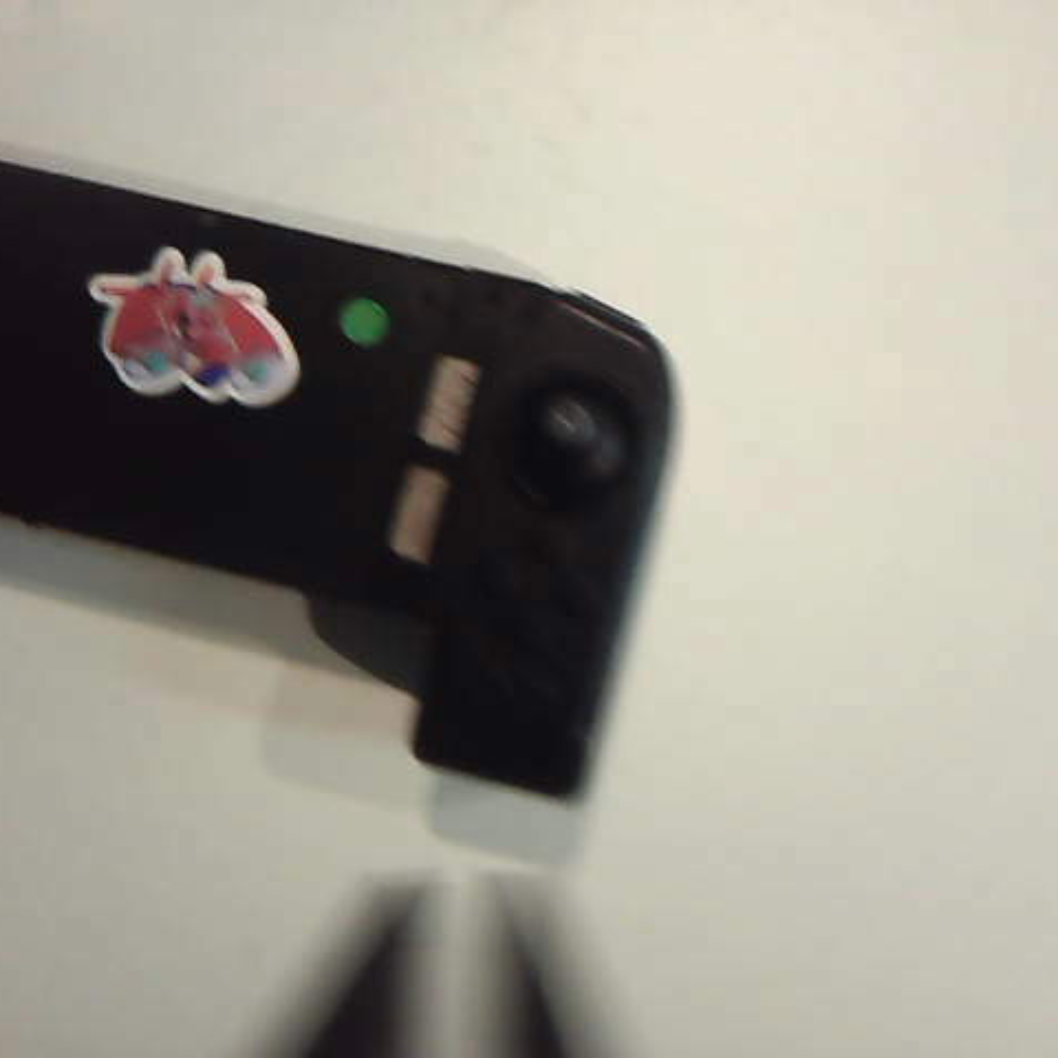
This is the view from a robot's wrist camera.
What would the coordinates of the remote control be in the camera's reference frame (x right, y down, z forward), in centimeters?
[-3.5, -2.0, 22.3]

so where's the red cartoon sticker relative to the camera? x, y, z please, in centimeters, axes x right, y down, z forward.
[-8.2, -4.4, 22.7]

